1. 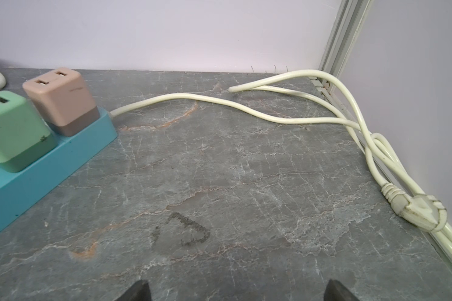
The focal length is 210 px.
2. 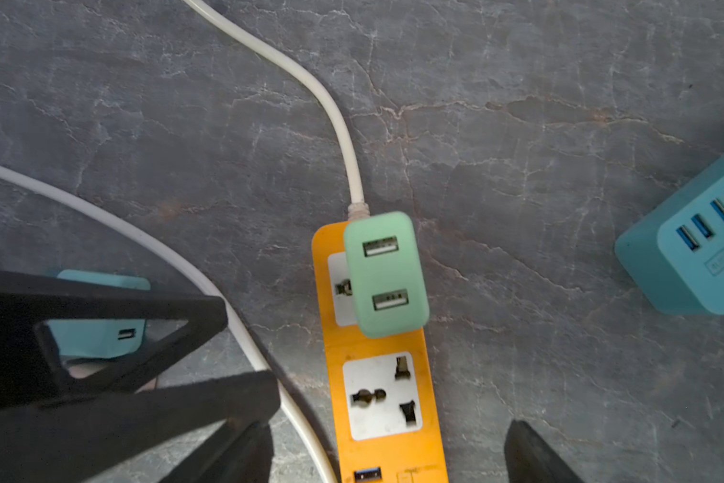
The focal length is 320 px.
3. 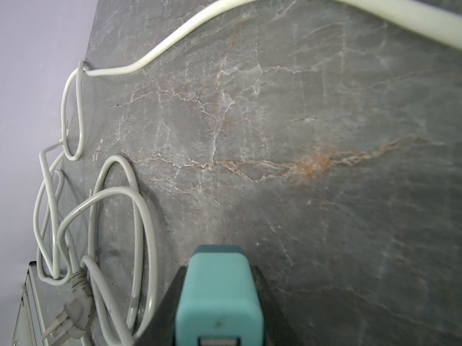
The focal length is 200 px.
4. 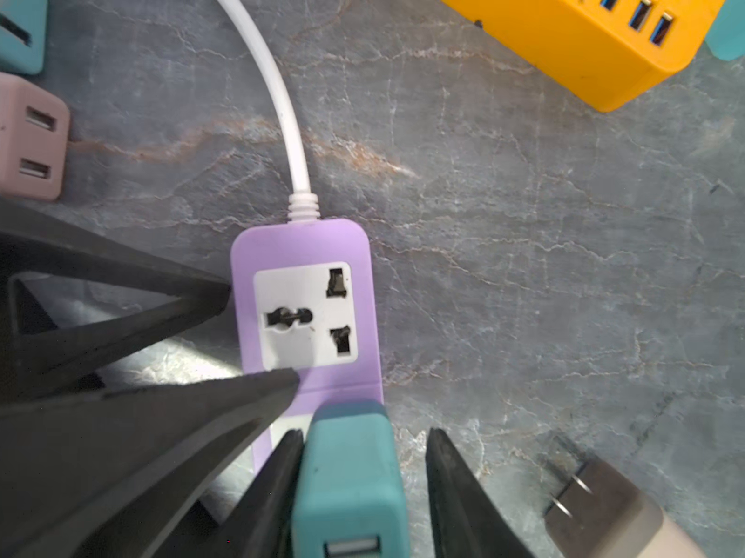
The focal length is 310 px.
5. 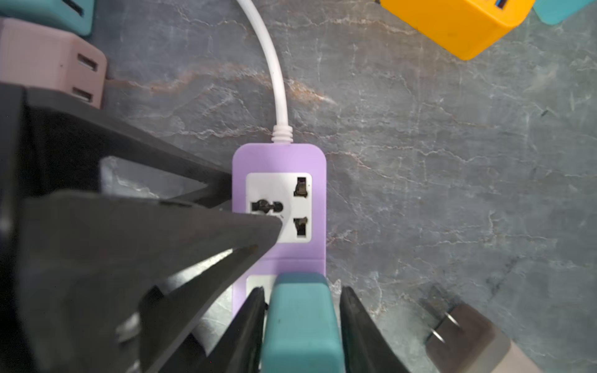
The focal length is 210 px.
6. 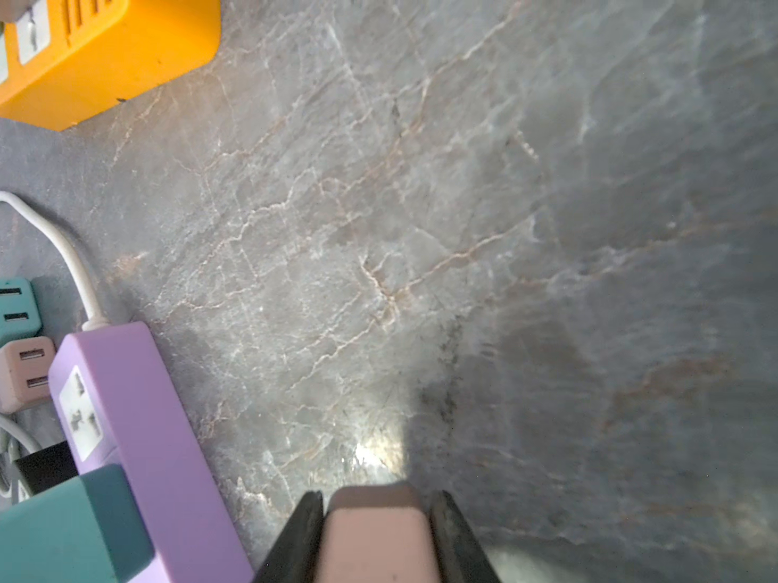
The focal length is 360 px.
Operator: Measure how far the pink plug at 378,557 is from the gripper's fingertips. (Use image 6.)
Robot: 2.2 centimeters
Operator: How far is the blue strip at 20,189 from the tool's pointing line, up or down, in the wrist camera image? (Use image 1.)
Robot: up by 0.1 centimeters
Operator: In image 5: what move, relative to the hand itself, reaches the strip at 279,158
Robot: left by 1.0 centimeters, up by 4.8 centimeters, forward by 4.0 centimeters
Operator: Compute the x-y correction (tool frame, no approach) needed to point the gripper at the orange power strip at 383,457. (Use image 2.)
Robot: left by 0.0 centimeters, down by 5.8 centimeters
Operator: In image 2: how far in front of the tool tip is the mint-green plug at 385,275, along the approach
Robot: 3.7 centimeters
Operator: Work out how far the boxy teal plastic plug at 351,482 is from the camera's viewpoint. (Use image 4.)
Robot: 7.1 centimeters
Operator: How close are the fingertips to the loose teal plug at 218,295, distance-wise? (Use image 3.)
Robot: 3.7 centimeters
